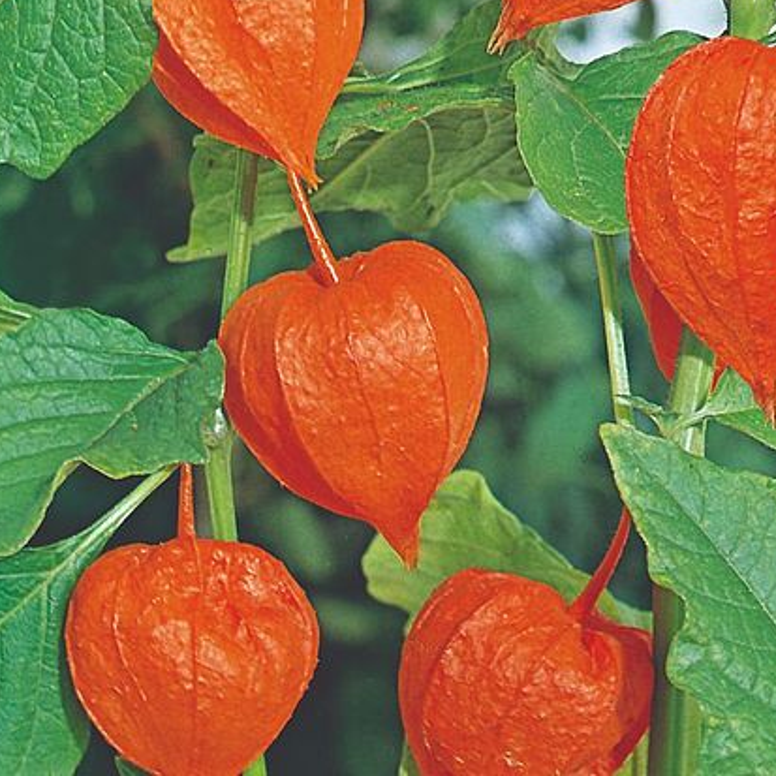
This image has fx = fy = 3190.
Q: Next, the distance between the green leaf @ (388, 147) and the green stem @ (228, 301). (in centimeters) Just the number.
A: 8.4
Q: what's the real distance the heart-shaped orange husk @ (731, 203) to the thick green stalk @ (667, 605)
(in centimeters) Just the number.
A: 8.8
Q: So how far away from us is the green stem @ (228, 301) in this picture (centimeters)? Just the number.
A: 56.4
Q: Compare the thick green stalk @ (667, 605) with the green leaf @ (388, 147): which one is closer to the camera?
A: thick green stalk
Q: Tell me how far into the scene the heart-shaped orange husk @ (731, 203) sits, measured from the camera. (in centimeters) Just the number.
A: 49.2
